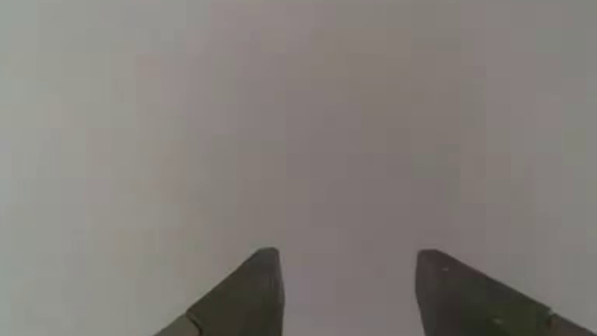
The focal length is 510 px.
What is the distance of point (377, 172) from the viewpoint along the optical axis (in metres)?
0.135

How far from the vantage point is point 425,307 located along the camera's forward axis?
0.325 feet

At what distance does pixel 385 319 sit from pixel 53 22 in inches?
4.84

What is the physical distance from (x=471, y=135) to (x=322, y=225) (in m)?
0.046

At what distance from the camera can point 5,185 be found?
14.6cm

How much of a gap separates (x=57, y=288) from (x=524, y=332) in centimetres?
12.8

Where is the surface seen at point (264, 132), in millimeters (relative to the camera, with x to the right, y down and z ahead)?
(-9, -10, 138)

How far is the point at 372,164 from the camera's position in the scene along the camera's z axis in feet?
0.443

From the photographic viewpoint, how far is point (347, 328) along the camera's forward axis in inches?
5.43

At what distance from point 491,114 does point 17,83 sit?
13.0 cm

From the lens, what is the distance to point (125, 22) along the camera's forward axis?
14.1 centimetres

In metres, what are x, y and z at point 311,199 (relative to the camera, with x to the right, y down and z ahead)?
(0.004, 0.009, 0.137)

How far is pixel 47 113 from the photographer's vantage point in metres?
0.144

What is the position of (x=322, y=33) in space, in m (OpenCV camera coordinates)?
(0.007, -0.035, 0.135)

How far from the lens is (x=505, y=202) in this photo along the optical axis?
13.2cm

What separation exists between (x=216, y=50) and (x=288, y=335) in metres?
0.081

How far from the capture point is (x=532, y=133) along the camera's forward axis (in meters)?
0.130

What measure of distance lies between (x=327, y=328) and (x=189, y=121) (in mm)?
69
